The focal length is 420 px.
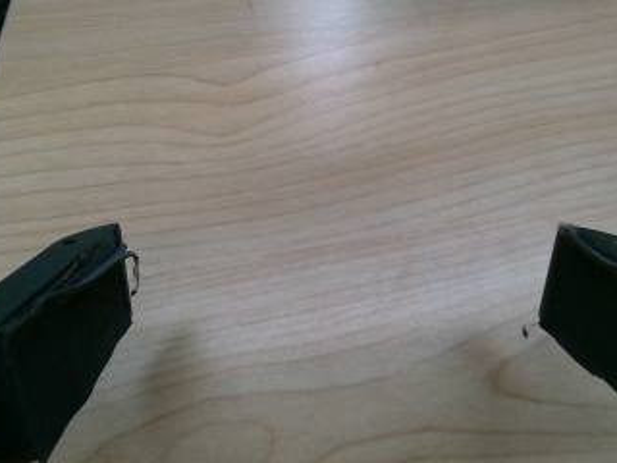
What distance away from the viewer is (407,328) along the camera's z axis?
0.116m

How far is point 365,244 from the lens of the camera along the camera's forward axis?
12.9 centimetres

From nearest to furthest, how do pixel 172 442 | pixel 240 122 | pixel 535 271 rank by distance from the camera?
pixel 172 442, pixel 535 271, pixel 240 122

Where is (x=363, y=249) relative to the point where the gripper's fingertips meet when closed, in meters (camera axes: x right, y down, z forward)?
(0.012, -0.002, 0.014)

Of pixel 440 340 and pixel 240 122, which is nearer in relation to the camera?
pixel 440 340

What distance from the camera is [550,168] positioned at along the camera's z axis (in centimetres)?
14.2

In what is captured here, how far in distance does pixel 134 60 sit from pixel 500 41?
150 mm

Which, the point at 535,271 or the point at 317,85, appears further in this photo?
the point at 317,85

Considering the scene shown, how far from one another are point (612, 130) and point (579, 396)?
0.095 m

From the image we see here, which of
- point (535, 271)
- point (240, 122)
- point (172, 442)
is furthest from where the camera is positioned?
point (240, 122)

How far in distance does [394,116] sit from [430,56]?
0.036m

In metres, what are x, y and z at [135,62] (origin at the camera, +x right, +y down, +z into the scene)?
(-0.071, -0.069, 0.168)

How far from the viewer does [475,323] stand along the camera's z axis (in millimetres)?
117

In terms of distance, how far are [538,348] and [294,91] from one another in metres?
0.117

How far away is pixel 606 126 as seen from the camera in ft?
0.494

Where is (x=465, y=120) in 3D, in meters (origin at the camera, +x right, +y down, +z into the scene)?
(0.056, -0.040, 0.152)

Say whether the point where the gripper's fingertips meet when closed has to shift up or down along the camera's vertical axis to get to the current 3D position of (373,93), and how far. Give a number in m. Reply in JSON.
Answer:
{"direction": "up", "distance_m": 0.059}

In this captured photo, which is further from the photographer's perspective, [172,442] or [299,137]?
[299,137]

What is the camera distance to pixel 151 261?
0.126m

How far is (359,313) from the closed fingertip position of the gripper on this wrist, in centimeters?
1.9

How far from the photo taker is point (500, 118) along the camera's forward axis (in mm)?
152

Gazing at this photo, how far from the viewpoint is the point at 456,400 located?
10.7cm

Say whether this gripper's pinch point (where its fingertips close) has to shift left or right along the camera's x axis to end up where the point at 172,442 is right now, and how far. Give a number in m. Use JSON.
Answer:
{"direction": "left", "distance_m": 0.039}

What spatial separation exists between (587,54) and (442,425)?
0.506 ft

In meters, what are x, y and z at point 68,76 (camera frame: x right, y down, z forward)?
(-0.097, -0.063, 0.165)

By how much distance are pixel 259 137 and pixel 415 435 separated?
0.340 ft

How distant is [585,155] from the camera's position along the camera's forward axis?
0.144m
